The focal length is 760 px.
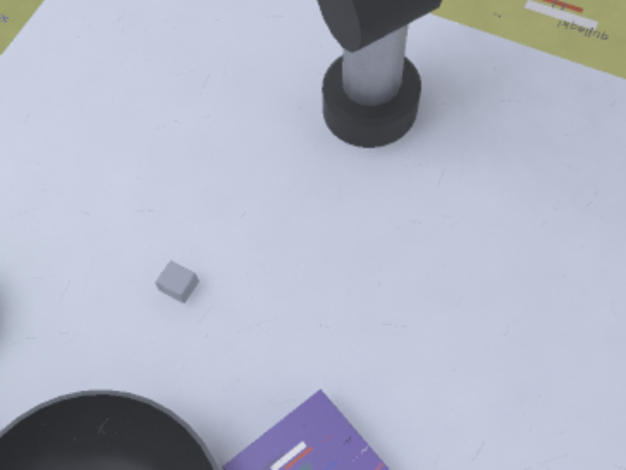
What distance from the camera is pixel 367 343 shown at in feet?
1.710

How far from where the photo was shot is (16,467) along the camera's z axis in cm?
45.4

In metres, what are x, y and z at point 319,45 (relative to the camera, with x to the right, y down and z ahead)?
(0.004, -0.155, 0.641)

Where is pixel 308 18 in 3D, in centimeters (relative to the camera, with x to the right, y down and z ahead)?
(-0.5, -18.1, 65.5)

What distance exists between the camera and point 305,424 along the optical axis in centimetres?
46.9

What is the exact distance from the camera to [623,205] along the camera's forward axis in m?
0.565

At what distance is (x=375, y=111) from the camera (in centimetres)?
56.7

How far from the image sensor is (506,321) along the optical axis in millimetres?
526

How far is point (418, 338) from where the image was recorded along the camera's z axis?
522 mm

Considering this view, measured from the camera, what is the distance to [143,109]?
61.8 centimetres

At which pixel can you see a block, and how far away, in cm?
(177, 281), 52.9 cm
